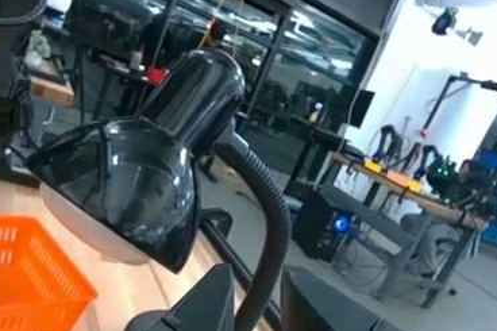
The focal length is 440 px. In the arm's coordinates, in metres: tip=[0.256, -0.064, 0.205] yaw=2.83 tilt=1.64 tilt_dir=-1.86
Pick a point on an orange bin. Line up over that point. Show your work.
Orange bin: pixel (11, 289)
Spot straight below the gripper: below the picture
Gap right in the picture ≈ -0.156 m
Gap up in the picture ≈ 0.288 m
Picture right, in the arm's axes = (cos(yaw), sin(yaw)) = (cos(2.83), sin(2.83)) = (-0.952, 0.307)
Picture up, in the arm's axes = (-sin(yaw), cos(yaw)) = (-0.307, -0.952)
Move = gap right × picture right + gap up × picture up = -0.156 × (-0.952, 0.307) + 0.288 × (-0.307, -0.952) = (0.060, -0.322) m
Target = tip + move = (0.256, -0.064) + (0.060, -0.322) = (0.316, -0.386) m
Length of the move = √(0.060² + (-0.322)²) = 0.328 m
Lined up to begin with (within 0.02 m)? 0.328 ≥ 0.02, so no
